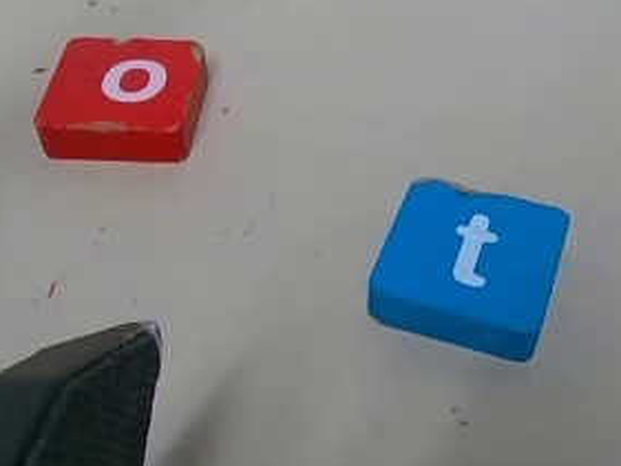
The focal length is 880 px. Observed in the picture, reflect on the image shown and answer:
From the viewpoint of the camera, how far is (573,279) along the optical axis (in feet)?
0.480

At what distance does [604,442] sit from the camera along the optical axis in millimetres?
126

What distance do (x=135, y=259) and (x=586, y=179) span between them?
0.277 ft

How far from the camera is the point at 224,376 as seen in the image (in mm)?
139

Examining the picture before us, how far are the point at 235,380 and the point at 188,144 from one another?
0.055 meters

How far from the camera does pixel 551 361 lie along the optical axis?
5.38 inches

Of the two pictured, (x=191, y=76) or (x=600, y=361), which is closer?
(x=600, y=361)

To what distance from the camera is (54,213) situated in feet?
0.546

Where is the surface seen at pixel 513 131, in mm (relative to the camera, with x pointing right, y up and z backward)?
(41, 20, -172)

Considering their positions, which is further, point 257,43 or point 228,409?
point 257,43

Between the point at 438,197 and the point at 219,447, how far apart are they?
5.6 cm

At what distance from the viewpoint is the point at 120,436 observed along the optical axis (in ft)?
0.289

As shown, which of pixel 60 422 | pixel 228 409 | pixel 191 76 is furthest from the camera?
pixel 191 76

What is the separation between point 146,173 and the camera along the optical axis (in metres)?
0.171

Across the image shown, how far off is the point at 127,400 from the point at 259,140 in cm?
9.4

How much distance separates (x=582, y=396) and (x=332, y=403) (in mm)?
39

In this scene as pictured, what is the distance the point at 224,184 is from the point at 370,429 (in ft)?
0.195

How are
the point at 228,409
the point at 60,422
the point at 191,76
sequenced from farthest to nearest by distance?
the point at 191,76 → the point at 228,409 → the point at 60,422

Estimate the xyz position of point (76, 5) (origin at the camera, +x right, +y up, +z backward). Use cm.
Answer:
(-5.5, 5.4, -21.3)

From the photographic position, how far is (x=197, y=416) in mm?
135

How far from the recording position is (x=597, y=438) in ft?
0.416

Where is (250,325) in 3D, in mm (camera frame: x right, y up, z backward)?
(-10, -16, -145)

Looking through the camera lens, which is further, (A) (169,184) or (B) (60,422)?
(A) (169,184)
